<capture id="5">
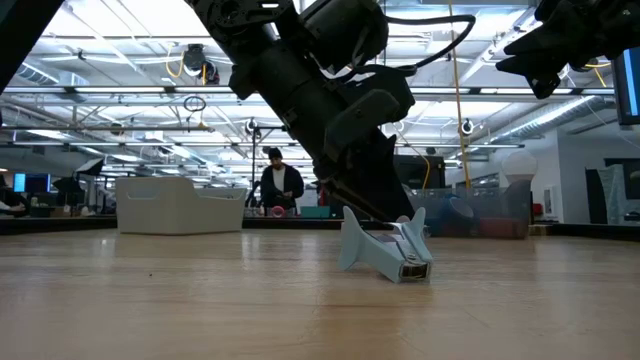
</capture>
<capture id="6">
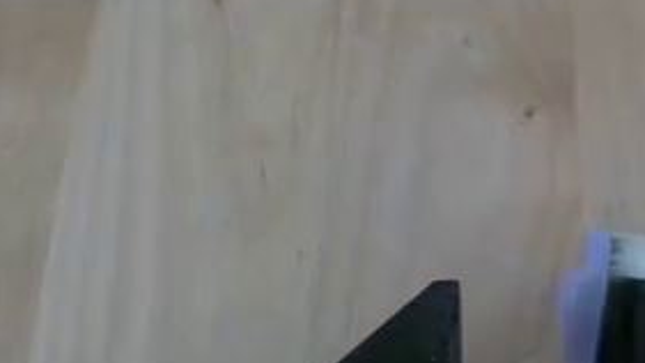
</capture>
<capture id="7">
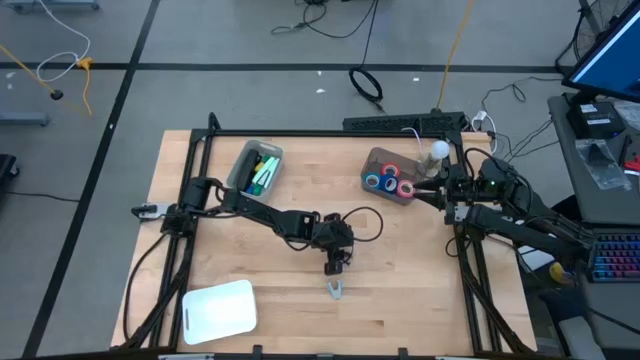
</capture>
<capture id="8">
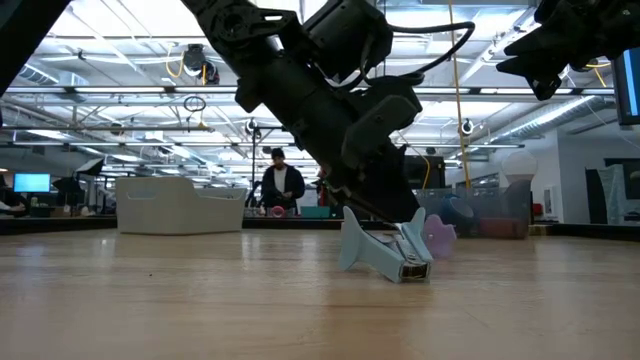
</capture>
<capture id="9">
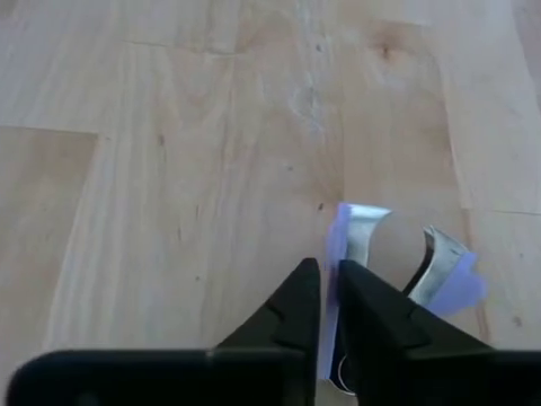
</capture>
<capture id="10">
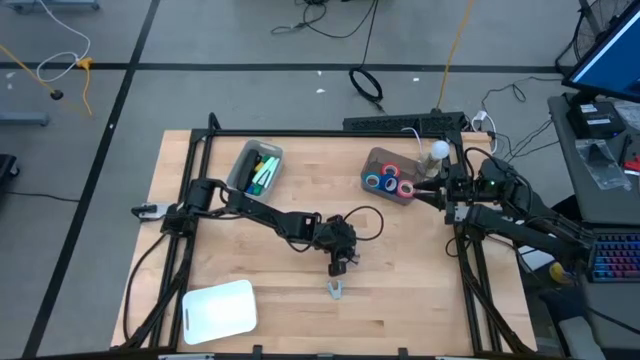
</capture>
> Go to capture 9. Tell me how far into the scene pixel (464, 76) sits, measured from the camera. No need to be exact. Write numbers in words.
sixteen centimetres
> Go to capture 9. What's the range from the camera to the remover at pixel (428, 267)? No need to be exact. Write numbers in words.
thirteen centimetres
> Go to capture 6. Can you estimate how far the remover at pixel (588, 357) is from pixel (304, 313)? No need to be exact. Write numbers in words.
five centimetres
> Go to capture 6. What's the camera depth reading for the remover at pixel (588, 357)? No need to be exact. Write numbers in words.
twelve centimetres
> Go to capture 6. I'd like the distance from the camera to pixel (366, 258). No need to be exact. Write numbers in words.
thirteen centimetres
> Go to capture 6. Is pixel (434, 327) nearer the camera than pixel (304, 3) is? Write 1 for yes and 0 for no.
1
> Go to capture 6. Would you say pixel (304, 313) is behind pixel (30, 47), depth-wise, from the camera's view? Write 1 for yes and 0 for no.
0
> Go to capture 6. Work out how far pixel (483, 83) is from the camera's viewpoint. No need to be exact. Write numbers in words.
fourteen centimetres
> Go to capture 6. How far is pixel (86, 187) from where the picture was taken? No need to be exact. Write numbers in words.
fourteen centimetres
